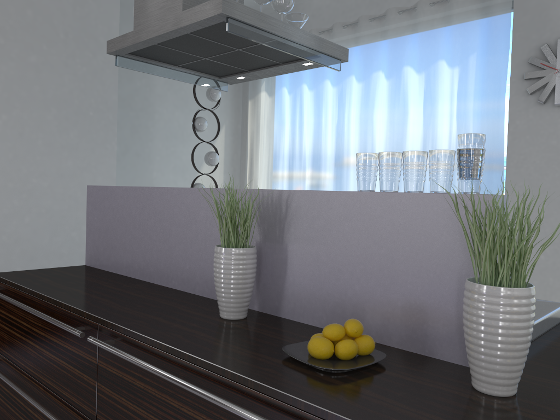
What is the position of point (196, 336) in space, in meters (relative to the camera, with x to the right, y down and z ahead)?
(-0.25, 0.38, 1.44)

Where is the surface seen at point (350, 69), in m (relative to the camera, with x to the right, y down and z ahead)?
(0.74, -1.47, 5.08)

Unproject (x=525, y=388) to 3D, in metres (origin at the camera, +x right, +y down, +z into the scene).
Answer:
(0.57, 0.41, 1.12)

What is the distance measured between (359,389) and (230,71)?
2.36m

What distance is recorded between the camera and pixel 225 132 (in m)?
6.10

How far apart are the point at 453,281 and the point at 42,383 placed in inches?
64.3

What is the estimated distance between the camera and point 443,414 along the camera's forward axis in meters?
0.97

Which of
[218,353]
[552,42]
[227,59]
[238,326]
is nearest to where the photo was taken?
[218,353]

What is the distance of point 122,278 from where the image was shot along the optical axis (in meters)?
2.35

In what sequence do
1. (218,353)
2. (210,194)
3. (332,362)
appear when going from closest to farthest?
(332,362) → (218,353) → (210,194)

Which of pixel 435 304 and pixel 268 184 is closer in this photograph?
pixel 435 304

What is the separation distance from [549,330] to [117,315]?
1472mm

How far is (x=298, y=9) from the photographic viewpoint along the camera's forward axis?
5.62 metres

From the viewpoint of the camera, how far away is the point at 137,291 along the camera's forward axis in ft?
6.71

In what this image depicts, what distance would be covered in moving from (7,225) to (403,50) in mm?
3747

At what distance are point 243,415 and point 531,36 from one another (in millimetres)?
3861

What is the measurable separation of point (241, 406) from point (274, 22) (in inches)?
68.1

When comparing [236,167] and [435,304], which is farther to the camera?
[236,167]

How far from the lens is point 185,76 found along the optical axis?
304 centimetres

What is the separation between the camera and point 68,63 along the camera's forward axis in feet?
12.4

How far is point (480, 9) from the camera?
13.7 feet

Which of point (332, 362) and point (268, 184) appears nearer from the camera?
point (332, 362)

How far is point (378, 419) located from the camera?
0.94 m
